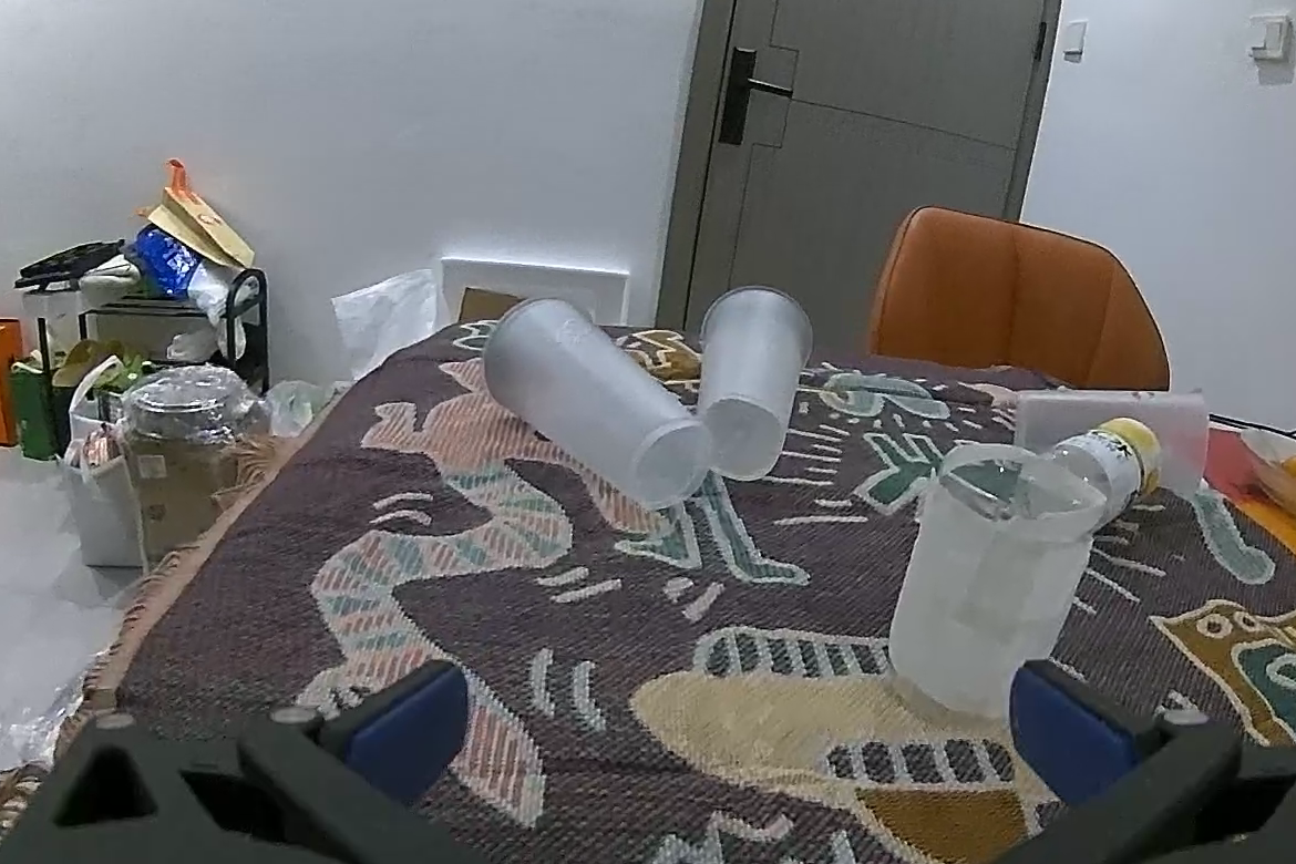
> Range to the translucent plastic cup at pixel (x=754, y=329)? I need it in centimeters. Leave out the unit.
57.8
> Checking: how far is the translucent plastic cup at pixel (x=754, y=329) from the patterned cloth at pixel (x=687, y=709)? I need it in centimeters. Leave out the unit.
33.2
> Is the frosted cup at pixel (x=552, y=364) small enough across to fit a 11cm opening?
Yep
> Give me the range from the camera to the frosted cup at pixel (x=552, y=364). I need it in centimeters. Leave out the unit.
47.8
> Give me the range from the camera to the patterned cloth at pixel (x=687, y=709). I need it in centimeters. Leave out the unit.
30.8
